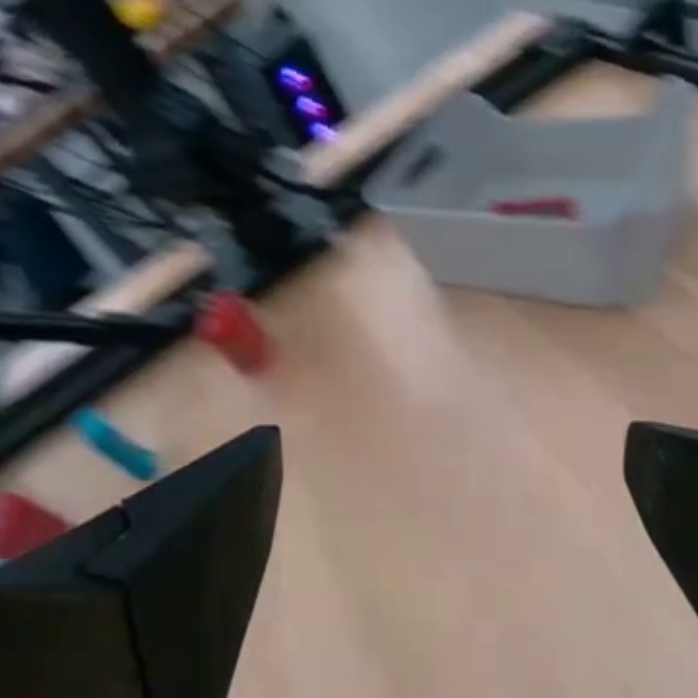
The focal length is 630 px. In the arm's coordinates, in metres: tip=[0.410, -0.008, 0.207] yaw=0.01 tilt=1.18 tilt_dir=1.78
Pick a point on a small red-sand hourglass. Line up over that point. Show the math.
Small red-sand hourglass: pixel (225, 326)
Where the gripper would land: below the image
Error right in the image ≈ -0.241 m
Error up in the image ≈ 0.293 m
Image right, in the arm's axes = (cos(yaw), sin(yaw)) = (cos(0.01), sin(0.01)) = (1.000, 0.010)
Image up, in the arm's axes = (-sin(yaw), cos(yaw)) = (-0.010, 1.000)
Move = error right × image right + error up × image up = -0.241 × (1.000, 0.010) + 0.293 × (-0.010, 1.000) = (-0.244, 0.291) m
Target = tip + move = (0.410, -0.008) + (-0.244, 0.291) = (0.166, 0.283) m
Length of the move = √((-0.244)² + 0.291²) = 0.380 m
Lined up already (within 0.02 m)? 0.380 ≥ 0.02, so no
